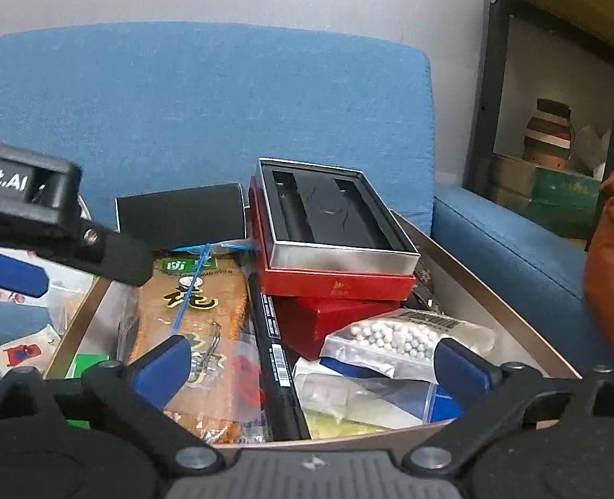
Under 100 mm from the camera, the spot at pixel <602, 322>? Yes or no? no
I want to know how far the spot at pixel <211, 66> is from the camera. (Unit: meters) It's roughly 0.415 m from the lens.
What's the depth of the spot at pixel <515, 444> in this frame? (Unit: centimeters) 5.5 cm, roughly.
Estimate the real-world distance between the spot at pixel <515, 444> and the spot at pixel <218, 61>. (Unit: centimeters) Best guess: 45.9 cm.
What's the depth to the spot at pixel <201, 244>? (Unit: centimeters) Roughly 29.0 cm.
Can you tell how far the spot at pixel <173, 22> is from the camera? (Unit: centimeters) Depth: 41.4 cm.
